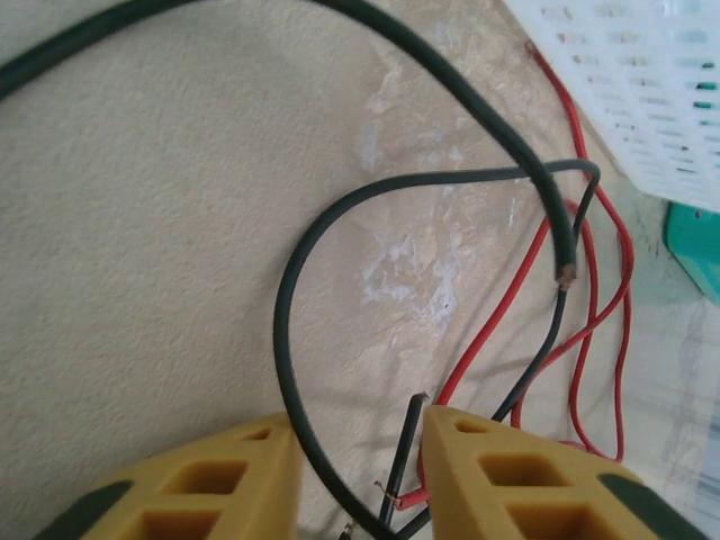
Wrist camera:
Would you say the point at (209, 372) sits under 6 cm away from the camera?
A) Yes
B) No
B
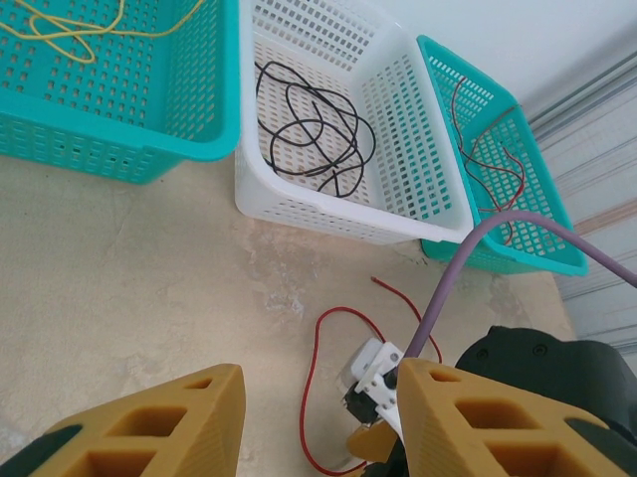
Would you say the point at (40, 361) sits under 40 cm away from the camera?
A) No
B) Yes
B
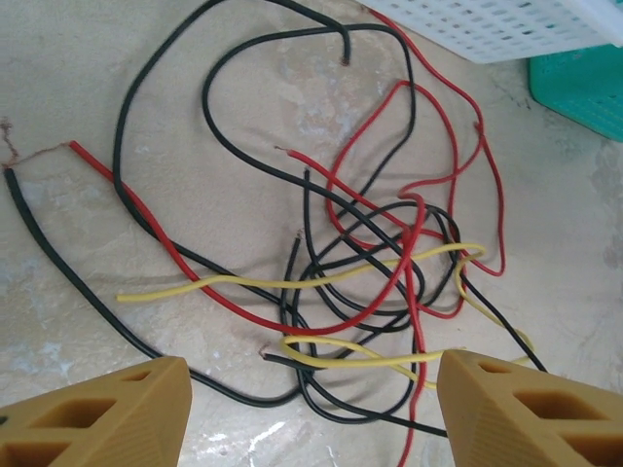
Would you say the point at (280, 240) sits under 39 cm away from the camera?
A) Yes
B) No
A
